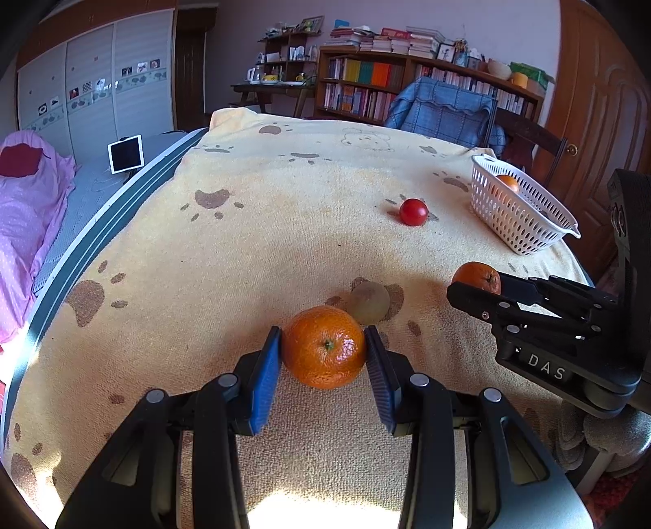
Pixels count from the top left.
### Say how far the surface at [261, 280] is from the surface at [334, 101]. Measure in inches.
Around 79.9 in, point to point.

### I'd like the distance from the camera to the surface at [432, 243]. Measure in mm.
239 mm, roughly.

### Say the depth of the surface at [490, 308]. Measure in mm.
122 mm.

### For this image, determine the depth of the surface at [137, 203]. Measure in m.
Looks like 0.249 m.

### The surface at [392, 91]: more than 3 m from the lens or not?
no

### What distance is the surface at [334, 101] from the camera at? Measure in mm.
Roughly 1690 mm from the viewpoint.

